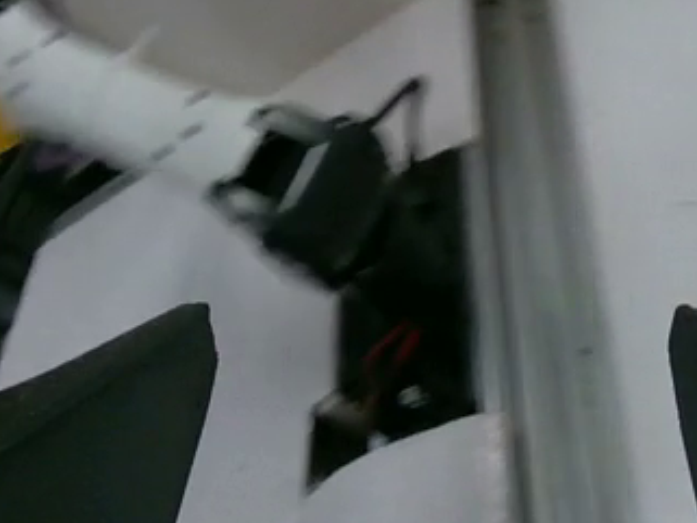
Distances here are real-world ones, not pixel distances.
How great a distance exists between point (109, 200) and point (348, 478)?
21.88 inches

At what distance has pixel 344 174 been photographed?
444 millimetres

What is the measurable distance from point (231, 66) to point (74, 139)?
32.0cm

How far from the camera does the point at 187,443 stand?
14.4cm

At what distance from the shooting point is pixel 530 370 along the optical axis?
1.520ft

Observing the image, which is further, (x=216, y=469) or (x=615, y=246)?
(x=216, y=469)

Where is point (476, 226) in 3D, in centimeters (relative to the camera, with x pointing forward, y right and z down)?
(53.3, 8.1, -2.2)

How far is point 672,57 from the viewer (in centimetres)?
49.4

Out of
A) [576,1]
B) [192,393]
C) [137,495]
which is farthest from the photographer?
[576,1]

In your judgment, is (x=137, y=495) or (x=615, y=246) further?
(x=615, y=246)

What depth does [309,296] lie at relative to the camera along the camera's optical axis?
0.629 meters

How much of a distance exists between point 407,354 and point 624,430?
0.151 meters

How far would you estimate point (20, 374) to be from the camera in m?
0.891

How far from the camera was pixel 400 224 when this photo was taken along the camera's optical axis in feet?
1.613

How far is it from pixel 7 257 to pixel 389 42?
2.274m

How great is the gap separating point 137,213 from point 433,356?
484 mm

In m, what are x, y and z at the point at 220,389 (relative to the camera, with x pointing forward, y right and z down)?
(0.650, -0.091, 0.093)

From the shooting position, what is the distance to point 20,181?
2.607 meters

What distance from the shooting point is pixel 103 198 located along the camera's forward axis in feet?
3.204

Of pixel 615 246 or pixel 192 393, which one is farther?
pixel 615 246

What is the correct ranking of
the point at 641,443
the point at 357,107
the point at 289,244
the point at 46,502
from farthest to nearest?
the point at 357,107 → the point at 289,244 → the point at 641,443 → the point at 46,502

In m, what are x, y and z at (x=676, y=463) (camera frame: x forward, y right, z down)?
(0.374, 0.148, 0.092)

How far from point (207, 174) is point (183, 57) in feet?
1.161
